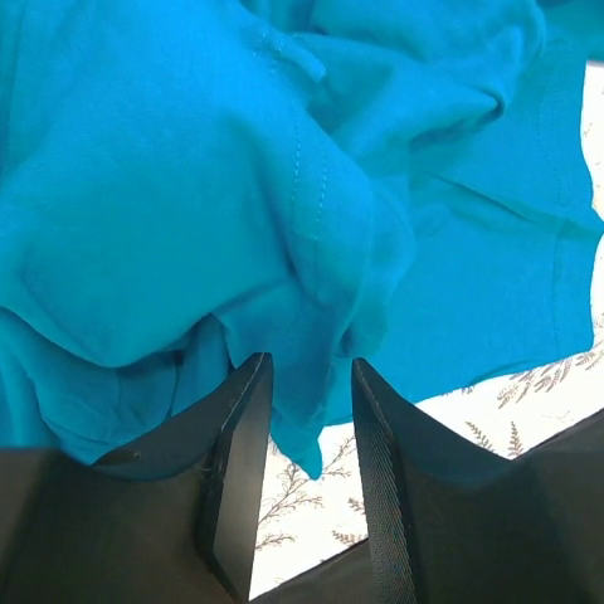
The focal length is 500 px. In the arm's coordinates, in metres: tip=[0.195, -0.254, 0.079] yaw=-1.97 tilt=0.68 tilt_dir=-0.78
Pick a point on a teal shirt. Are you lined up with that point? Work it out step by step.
Teal shirt: pixel (175, 189)
Spot straight below the gripper: (295, 350)
Error right in the image ~ -0.035 m
Error up in the image ~ 0.052 m
Image right, in the arm's axes = (cos(yaw), sin(yaw)) = (cos(-1.97), sin(-1.97)) = (-0.389, -0.921)
Image up, in the arm's axes = (-sin(yaw), cos(yaw)) = (0.921, -0.389)
Move = error right * image right + error up * image up = -0.035 * (-0.389, -0.921) + 0.052 * (0.921, -0.389) = (0.062, 0.012) m
New position = tip + move = (0.195, -0.254) + (0.062, 0.012) = (0.257, -0.242) m
Distance to move = sqrt(0.062**2 + 0.012**2) = 0.063 m
Lined up (within 0.02 m)? 0.063 >= 0.02, so no
